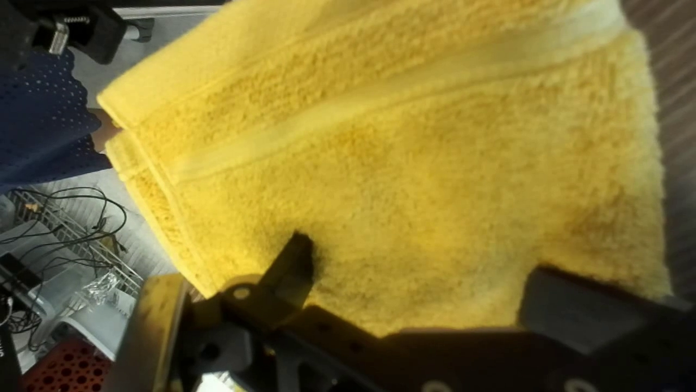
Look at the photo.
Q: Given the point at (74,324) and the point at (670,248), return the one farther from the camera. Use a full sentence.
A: For the point at (74,324) versus the point at (670,248), the deeper object is the point at (74,324).
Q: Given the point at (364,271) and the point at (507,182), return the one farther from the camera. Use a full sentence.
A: For the point at (364,271) versus the point at (507,182), the deeper object is the point at (364,271).
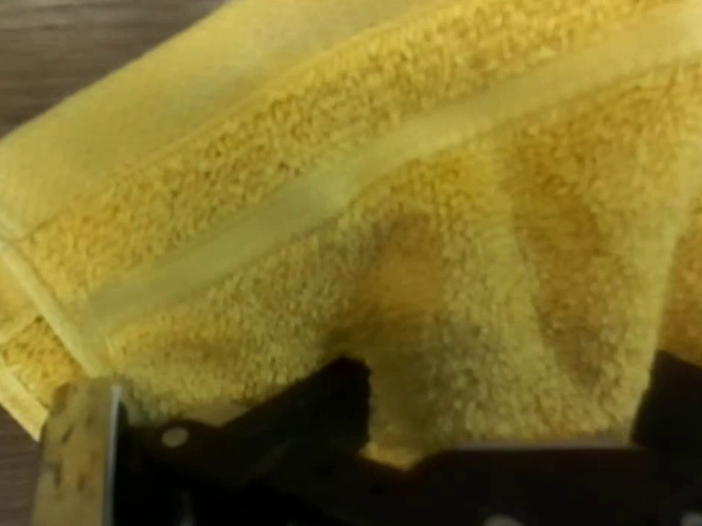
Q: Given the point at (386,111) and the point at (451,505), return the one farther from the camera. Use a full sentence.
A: For the point at (386,111) versus the point at (451,505), the deeper object is the point at (386,111).
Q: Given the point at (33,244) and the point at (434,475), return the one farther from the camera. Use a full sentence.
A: For the point at (33,244) versus the point at (434,475), the deeper object is the point at (33,244).
